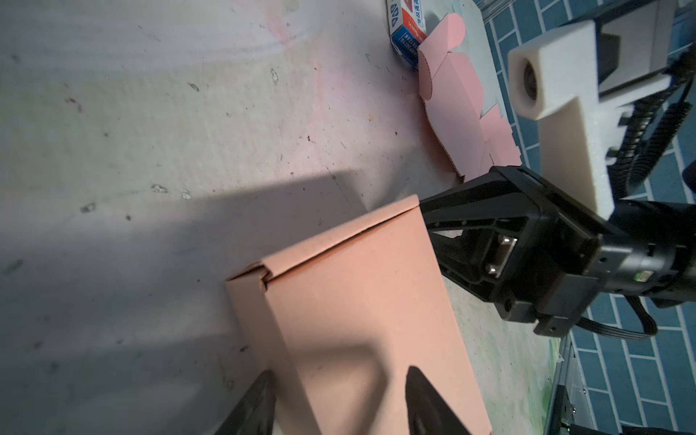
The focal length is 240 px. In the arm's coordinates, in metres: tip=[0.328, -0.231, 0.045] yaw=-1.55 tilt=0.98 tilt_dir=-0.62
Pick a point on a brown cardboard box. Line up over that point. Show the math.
Brown cardboard box: at (342, 304)
Where the gripper would land: (336, 379)
Offset right in the image: about -0.003 m
Offset up in the image: about 0.026 m
Image right, in the arm's axes = (cos(yaw), sin(yaw)) = (cos(-1.55), sin(-1.55)) = (0.021, -1.000)
Image up, in the arm's axes = (-sin(yaw), cos(yaw)) = (1.000, 0.021)
Move = offset right * image right + offset up * image up = -0.003 * (0.021, -1.000) + 0.026 * (1.000, 0.021) = (0.026, 0.004) m
Target = tip + move = (0.328, -0.231) + (0.026, 0.004) = (0.354, -0.227) m
Distance to move = sqrt(0.026^2 + 0.004^2) = 0.026 m
Lined up already (within 0.02 m)? 0.026 >= 0.02, so no
